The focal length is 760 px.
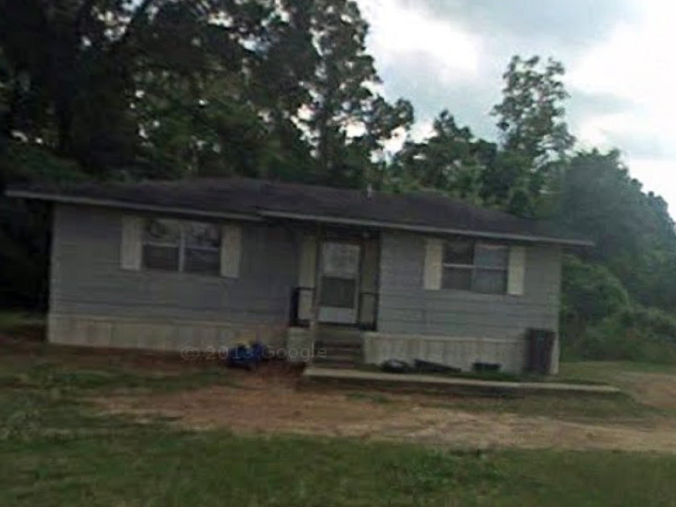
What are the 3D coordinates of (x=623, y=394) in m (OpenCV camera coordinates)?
(4.58, 2.26, 12.31)

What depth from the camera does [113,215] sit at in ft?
45.6

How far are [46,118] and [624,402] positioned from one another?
19982 mm

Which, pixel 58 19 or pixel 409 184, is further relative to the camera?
pixel 409 184

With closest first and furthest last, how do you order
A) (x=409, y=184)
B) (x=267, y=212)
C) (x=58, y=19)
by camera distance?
(x=267, y=212) < (x=58, y=19) < (x=409, y=184)

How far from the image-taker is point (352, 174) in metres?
31.0

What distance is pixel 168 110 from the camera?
26.6m

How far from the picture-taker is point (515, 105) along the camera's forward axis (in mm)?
42149

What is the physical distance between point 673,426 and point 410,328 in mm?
4966

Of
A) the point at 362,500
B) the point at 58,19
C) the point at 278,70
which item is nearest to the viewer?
the point at 362,500

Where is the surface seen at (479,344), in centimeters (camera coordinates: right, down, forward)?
(263, 169, 1420)

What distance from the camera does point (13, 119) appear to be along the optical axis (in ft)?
78.9

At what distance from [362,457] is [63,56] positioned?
19669 mm

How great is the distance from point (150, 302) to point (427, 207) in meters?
5.84

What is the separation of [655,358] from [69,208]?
13.8 metres

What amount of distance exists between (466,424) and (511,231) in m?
5.72

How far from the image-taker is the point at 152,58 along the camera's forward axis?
976 inches

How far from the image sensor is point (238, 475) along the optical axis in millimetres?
5948

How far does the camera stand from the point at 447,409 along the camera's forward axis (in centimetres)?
1030

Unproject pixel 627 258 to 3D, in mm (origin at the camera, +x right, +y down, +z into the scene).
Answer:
(10082, 157, 26768)

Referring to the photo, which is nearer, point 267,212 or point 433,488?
point 433,488

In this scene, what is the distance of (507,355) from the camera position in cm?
1439

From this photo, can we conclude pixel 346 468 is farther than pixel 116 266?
No
